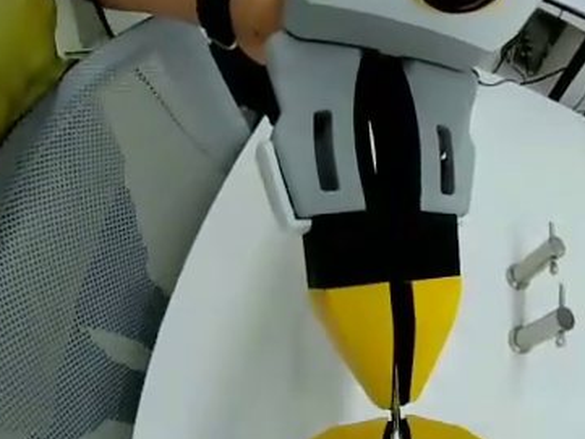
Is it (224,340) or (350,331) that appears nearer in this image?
(350,331)

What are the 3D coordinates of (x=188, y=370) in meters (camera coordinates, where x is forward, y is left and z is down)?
(0.232, 0.083, 0.107)

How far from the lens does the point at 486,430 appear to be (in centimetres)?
19.2

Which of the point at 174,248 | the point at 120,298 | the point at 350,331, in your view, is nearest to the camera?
the point at 350,331

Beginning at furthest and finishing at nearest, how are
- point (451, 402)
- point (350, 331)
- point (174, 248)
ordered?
point (174, 248)
point (451, 402)
point (350, 331)

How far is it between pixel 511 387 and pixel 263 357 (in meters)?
0.200

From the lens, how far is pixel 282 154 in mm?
102

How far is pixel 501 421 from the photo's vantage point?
194mm

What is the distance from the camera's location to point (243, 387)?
8.85 inches

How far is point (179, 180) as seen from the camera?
31.2 cm

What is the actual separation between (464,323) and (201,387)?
0.700 feet

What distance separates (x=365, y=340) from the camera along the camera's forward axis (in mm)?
96

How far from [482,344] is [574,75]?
0.812 metres

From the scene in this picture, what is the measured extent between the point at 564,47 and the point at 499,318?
2183 mm

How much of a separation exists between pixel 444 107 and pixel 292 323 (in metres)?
0.190

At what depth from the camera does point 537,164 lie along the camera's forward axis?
34.9 centimetres

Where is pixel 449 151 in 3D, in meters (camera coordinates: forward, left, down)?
(0.116, -0.056, -0.027)

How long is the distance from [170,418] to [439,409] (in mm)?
202

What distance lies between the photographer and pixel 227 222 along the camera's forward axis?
0.302 m

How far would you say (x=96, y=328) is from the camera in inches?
9.11

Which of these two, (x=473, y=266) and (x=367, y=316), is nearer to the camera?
(x=367, y=316)

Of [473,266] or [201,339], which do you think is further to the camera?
[473,266]

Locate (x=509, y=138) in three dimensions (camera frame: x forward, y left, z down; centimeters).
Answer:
(37.2, -27.0, -11.6)
